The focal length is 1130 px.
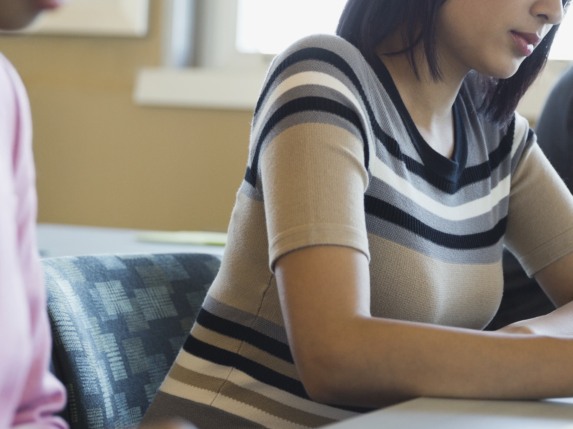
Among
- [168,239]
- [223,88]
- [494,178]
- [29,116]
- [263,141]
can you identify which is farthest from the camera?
[223,88]

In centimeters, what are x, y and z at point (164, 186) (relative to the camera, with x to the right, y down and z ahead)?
(-38, -9, 353)

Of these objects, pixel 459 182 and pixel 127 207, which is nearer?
pixel 459 182

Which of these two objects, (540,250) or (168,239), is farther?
(168,239)

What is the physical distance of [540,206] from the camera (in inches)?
61.7

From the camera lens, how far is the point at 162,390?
4.32ft

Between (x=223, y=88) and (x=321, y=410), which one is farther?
(x=223, y=88)

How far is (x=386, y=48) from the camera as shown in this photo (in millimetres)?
1446

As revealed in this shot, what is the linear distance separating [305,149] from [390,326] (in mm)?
215

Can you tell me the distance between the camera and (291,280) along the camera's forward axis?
1.14 m

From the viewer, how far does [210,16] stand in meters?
3.59

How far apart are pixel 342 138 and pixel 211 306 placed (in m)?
0.27

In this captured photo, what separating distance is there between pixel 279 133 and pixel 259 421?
33 cm

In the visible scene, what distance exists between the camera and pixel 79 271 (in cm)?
139

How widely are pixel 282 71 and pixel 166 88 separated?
2206 millimetres

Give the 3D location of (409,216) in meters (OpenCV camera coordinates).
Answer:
(0.15, 0.00, 1.34)

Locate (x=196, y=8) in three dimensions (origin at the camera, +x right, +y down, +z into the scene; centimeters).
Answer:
(-29, -66, 360)

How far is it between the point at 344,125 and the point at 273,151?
0.27 ft

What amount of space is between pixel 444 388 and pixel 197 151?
2.45 metres

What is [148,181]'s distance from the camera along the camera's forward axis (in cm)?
355

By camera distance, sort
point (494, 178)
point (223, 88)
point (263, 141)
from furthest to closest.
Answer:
point (223, 88) → point (494, 178) → point (263, 141)

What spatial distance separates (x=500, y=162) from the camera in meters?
1.55

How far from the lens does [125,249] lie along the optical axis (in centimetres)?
231
